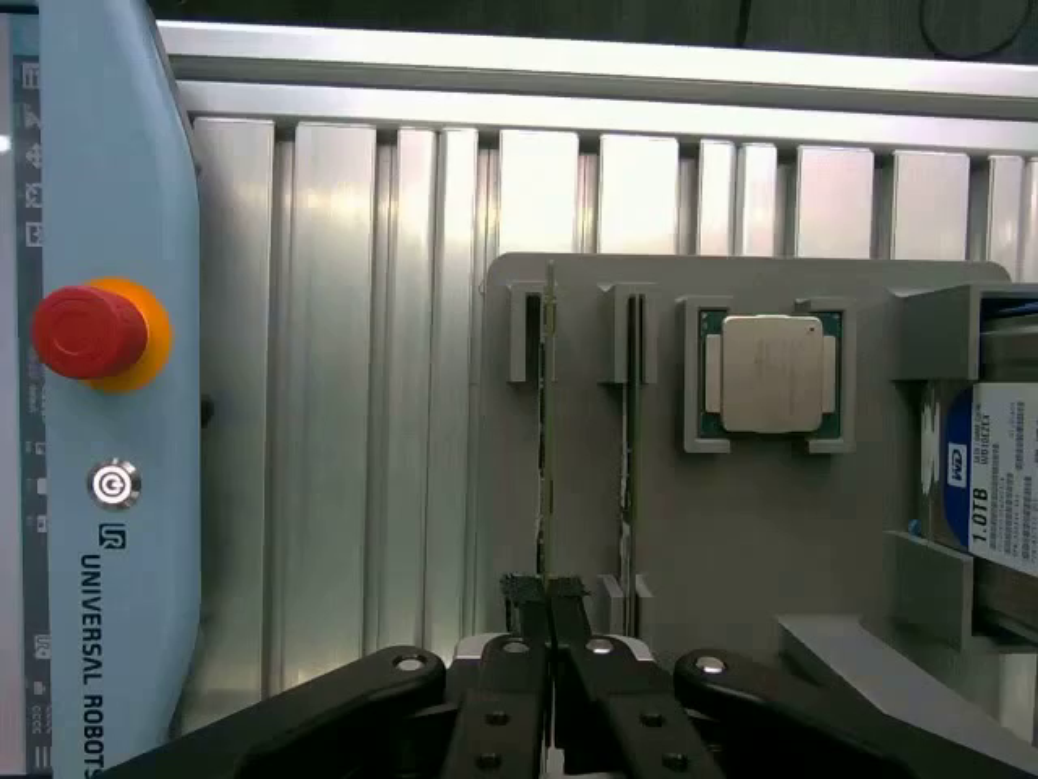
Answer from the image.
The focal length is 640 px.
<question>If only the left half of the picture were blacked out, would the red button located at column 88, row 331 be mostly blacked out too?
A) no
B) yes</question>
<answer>B) yes</answer>
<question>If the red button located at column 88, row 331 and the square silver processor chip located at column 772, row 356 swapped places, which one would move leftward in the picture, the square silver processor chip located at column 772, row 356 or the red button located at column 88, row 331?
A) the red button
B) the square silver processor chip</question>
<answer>B) the square silver processor chip</answer>
